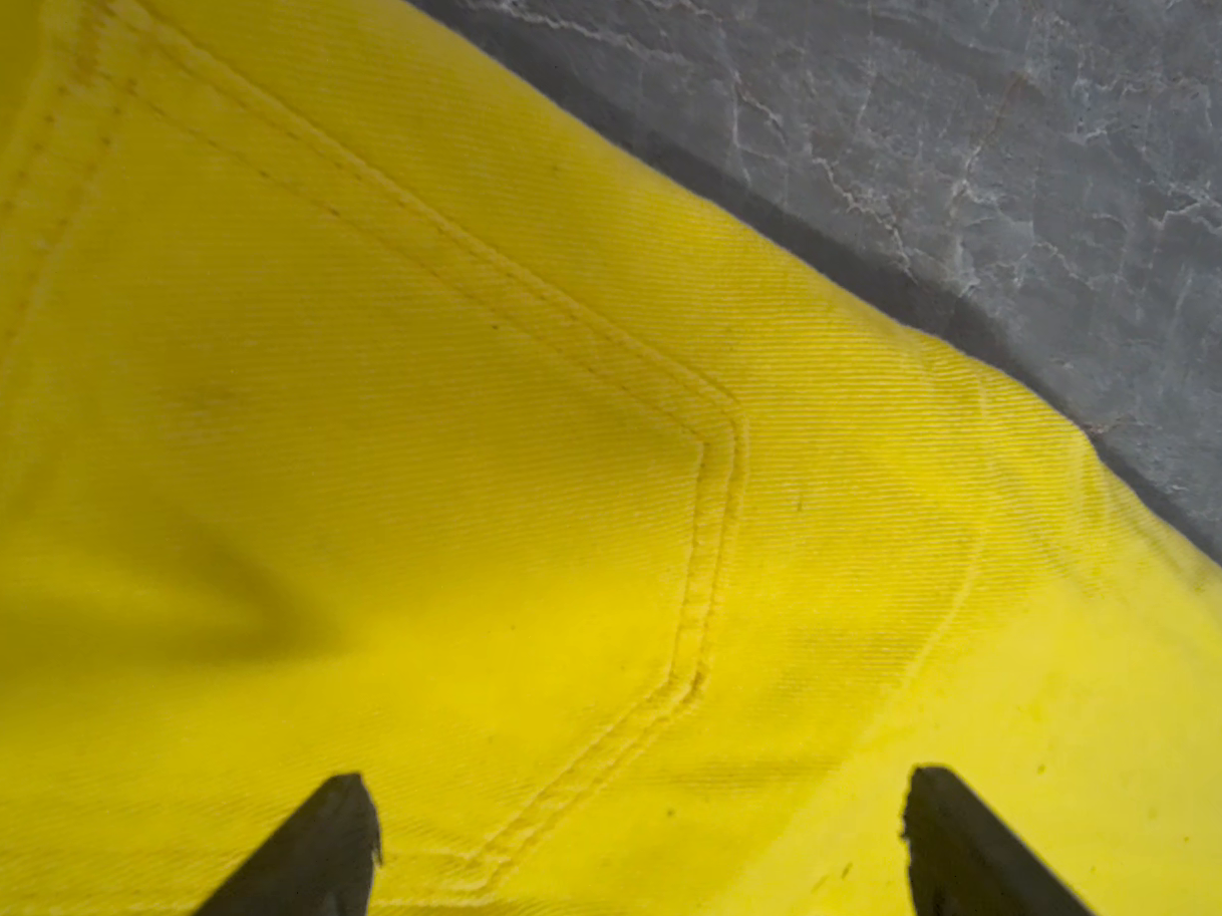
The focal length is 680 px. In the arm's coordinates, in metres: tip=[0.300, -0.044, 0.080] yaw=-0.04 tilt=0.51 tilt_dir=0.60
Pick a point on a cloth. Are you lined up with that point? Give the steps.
Cloth: pixel (244, 428)
Going straight down, the gripper lands at: (535, 669)
Error right in the image ≈ -0.046 m
Error up in the image ≈ 0.048 m
Image right, in the arm's axes = (cos(yaw), sin(yaw)) = (cos(-0.04), sin(-0.04)) = (0.999, -0.040)
Image up, in the arm's axes = (-sin(yaw), cos(yaw)) = (0.040, 0.999)
Move = error right × image right + error up × image up = -0.046 × (0.999, -0.040) + 0.048 × (0.040, 0.999) = (-0.044, 0.050) m
New position = tip + move = (0.300, -0.044) + (-0.044, 0.050) = (0.256, 0.006) m
Distance to move = √((-0.044)² + 0.050²) = 0.067 m
Lined up (within 0.02 m)? 0.067 ≥ 0.02, so no
